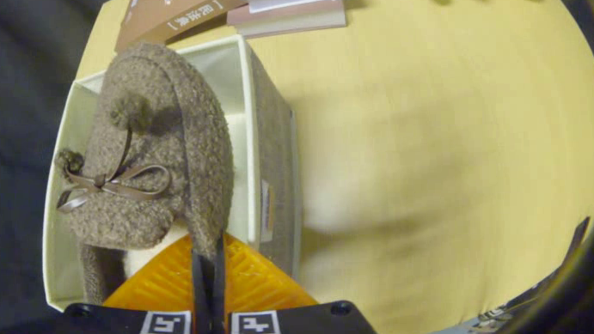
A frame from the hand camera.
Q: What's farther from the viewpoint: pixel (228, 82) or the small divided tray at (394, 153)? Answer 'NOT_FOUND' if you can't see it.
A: NOT_FOUND
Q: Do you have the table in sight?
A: yep
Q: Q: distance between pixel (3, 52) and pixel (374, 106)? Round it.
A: 81 cm
